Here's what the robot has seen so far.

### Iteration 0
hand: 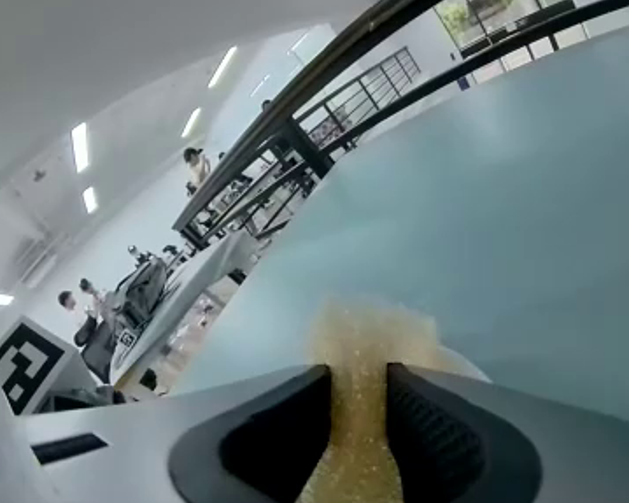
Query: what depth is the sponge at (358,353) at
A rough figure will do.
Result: approximately 0.1 m

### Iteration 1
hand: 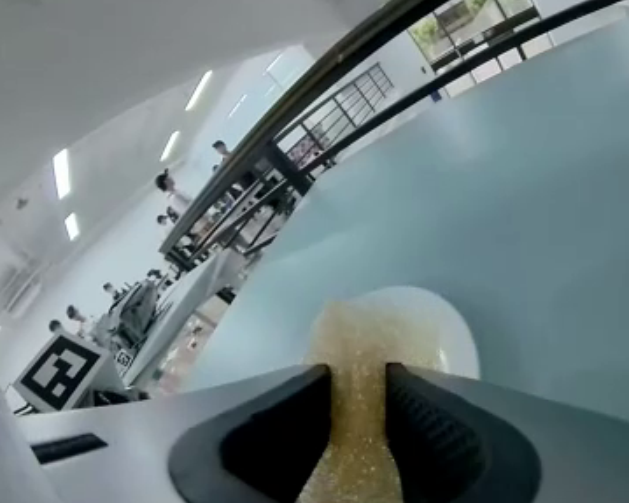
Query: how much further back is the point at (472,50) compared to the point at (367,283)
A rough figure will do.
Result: approximately 3.7 m
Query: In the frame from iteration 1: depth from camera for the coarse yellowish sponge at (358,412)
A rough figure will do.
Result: approximately 0.1 m
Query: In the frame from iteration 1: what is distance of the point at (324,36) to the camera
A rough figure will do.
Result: approximately 3.9 m
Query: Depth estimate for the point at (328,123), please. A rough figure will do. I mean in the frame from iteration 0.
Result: approximately 3.3 m
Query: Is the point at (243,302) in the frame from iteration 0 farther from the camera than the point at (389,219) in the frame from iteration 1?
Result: yes
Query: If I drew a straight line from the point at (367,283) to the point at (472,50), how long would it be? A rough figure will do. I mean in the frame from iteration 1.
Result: approximately 6.4 m
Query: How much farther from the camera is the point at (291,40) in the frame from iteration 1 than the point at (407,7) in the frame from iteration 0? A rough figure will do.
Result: 2.9 m
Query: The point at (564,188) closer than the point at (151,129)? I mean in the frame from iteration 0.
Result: yes
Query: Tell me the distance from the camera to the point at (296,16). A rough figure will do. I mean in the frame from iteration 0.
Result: approximately 2.8 m
